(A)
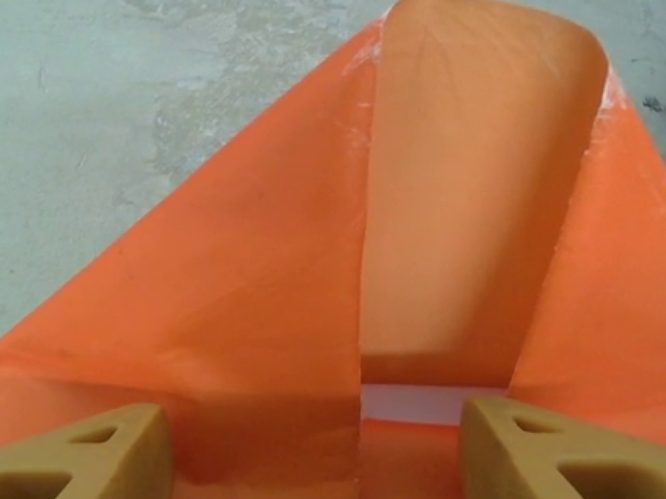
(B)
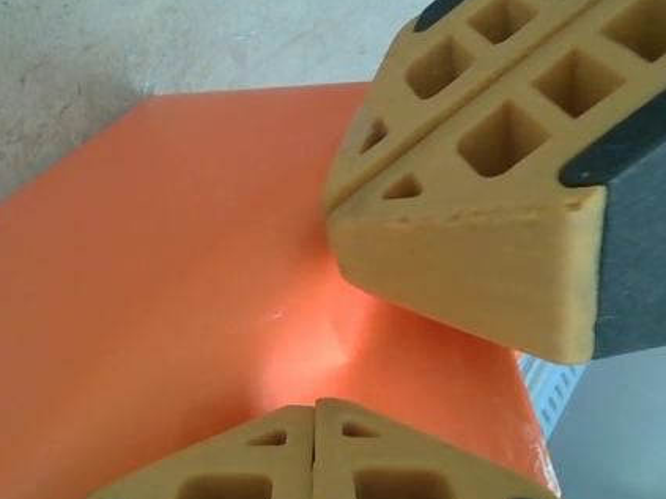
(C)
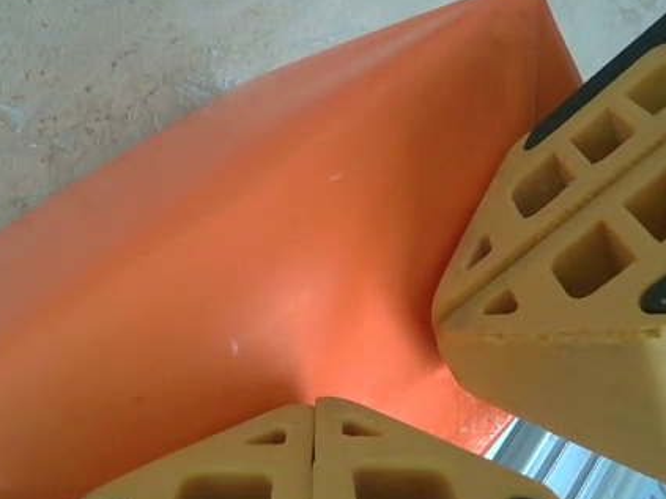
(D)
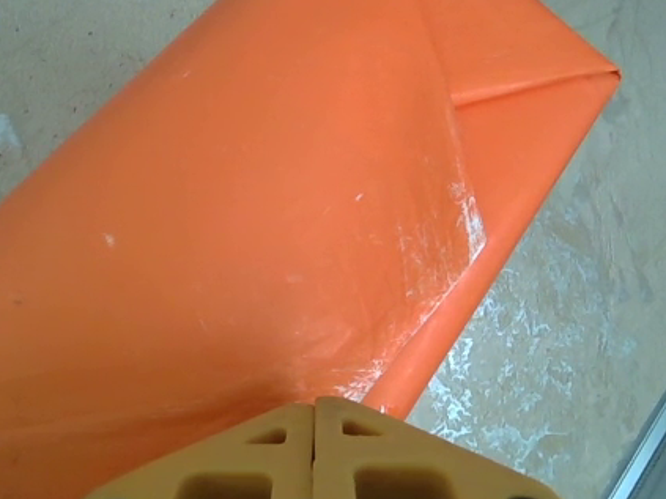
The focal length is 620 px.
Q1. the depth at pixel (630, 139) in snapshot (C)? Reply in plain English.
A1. Roughly 3.6 in.

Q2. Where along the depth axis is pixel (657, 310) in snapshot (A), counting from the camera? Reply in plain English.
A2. It's roughly 3.7 in from the lens.

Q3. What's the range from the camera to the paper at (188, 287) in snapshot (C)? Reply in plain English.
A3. The camera is 3.3 in from the paper at (188, 287) in snapshot (C).

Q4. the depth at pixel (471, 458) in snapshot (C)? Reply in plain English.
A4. 2.9 in.

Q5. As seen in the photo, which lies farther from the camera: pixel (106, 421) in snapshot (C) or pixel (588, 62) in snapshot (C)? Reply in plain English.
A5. Pixel (588, 62) in snapshot (C) is the farther one.

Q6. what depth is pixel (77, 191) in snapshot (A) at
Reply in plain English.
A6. It's roughly 11.1 in from the lens.

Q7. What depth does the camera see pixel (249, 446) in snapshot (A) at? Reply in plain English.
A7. The camera is 3.6 in from pixel (249, 446) in snapshot (A).

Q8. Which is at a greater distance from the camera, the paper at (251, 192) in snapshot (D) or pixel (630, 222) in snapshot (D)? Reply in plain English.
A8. Pixel (630, 222) in snapshot (D) is deeper.

